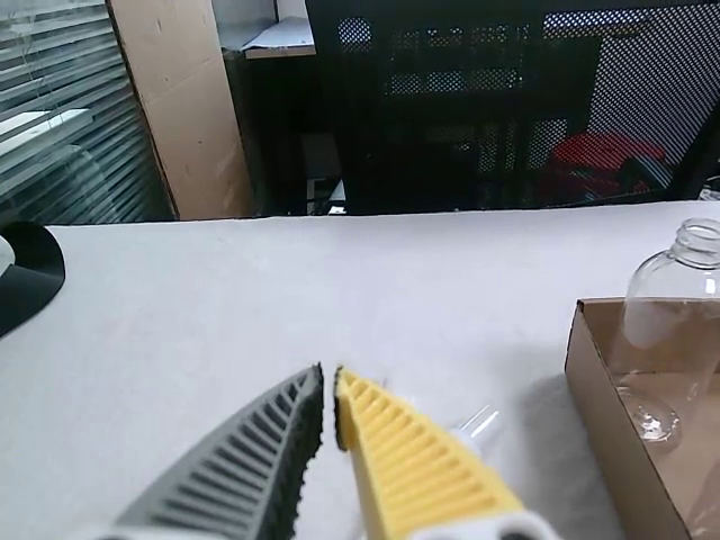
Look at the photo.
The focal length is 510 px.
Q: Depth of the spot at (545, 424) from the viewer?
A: 30 cm
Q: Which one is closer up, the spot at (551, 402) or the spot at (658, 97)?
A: the spot at (551, 402)
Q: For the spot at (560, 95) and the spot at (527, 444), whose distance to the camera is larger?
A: the spot at (560, 95)
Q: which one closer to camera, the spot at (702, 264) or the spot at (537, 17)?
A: the spot at (702, 264)
